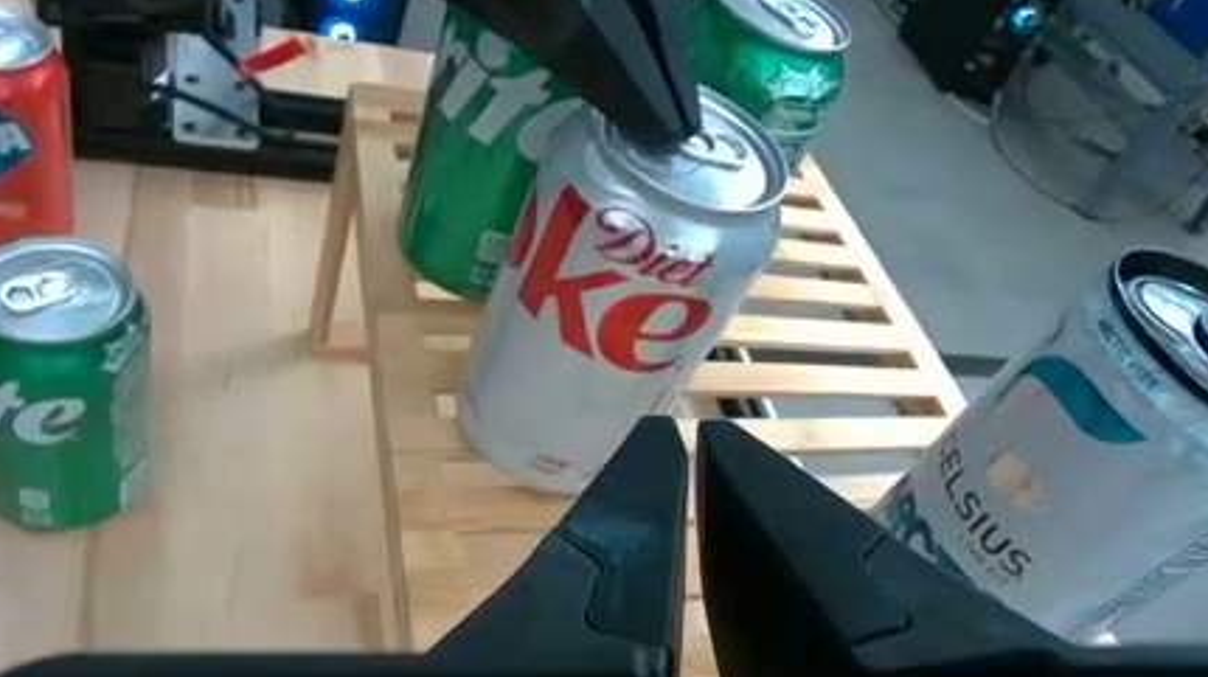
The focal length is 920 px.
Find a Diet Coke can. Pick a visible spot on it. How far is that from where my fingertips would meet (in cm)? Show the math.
Where the fingertips would meet: pixel (709, 464), depth ≈ 10.9 cm
Diet Coke can: pixel (625, 293), depth ≈ 22.3 cm
Forward = object depth − fingertip depth = 22.3 − 10.9 = 11.4 cm
Right of the fingertips ≈ -1.0 cm
Down from the fingertips ≈ -2.2 cm
Total distance = √(forward² + right² + down²) = √(11.4² + (-1.0)² + (-2.2)²) = 11.7 cm
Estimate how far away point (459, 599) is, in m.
0.256
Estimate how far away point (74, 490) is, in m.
0.370
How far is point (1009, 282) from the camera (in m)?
2.553
